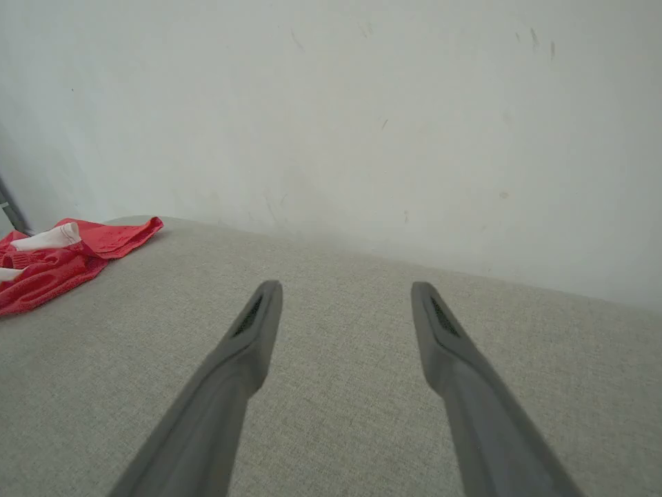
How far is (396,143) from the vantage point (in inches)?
16.83

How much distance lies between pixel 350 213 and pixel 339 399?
34.8cm

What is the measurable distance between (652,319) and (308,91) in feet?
1.47

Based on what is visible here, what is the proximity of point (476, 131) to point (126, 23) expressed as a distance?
60.4 centimetres

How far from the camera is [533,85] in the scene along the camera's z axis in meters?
0.32

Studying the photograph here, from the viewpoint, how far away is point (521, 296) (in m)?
0.30

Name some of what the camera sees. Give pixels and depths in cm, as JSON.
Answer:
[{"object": "white wall", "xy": [391, 103], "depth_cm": 40.4}, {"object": "garment", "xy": [33, 265], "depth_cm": 35.7}]

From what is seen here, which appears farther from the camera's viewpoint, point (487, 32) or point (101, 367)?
point (487, 32)

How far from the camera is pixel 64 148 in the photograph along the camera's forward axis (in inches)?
37.42

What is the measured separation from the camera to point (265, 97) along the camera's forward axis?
50.3 centimetres

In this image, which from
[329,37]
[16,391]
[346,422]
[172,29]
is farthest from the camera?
[172,29]

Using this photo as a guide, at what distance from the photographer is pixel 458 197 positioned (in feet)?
1.37

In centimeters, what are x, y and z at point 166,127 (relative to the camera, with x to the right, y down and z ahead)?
(-31.7, -23.3, 66.6)

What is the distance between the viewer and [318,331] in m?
0.27

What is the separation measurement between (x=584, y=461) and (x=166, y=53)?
28.11 inches

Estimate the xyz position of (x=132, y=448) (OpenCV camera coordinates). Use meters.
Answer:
(-0.116, 0.117, 0.200)

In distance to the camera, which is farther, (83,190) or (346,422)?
(83,190)

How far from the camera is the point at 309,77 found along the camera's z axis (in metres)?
0.45
